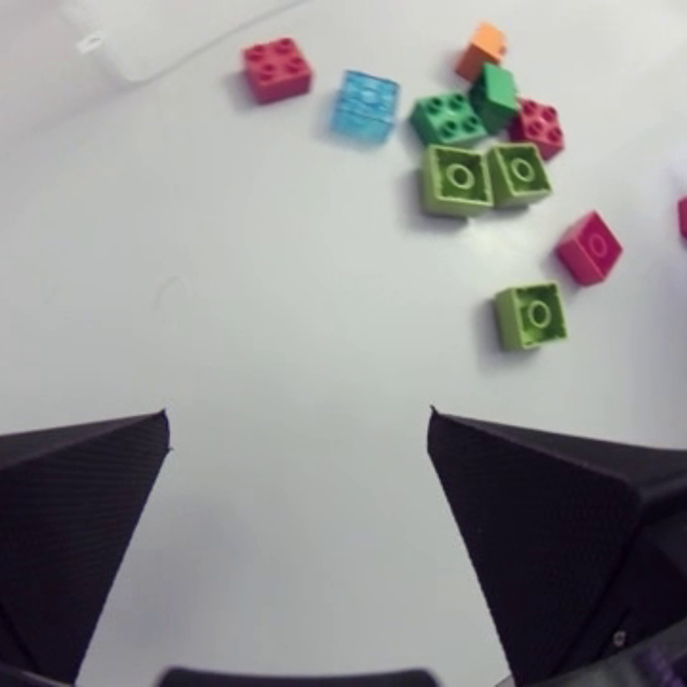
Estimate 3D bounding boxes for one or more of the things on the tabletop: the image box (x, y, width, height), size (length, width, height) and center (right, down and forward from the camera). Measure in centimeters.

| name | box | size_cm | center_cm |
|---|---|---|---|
| lime green toy brick | [494, 282, 73, 69] | [3.5, 3.1, 2.2] | [9.9, -1.3, 21.7] |
| lime green toy brick | [468, 63, 51, 71] | [3.4, 2.6, 3.1] | [9.1, -14.3, 22.2] |
| red toy brick | [242, 38, 71, 67] | [3.5, 3.3, 2.3] | [-3.6, -15.0, 20.5] |
| red toy brick | [555, 212, 67, 74] | [3.9, 3.5, 2.3] | [14.9, -5.4, 22.9] |
| translucent blue toy brick | [332, 71, 67, 72] | [3.4, 3.2, 1.9] | [1.4, -12.9, 21.4] |
| lime green toy brick | [410, 94, 77, 53] | [3.5, 3.2, 2.2] | [6.1, -12.0, 22.0] |
| lime green toy brick | [422, 145, 70, 71] | [3.6, 3.6, 2.3] | [6.0, -8.3, 21.6] |
| red toy brick | [510, 97, 55, 63] | [3.5, 3.2, 2.1] | [12.4, -13.0, 23.2] |
| lime green toy brick | [485, 143, 67, 63] | [3.8, 3.5, 2.3] | [10.1, -9.3, 22.4] |

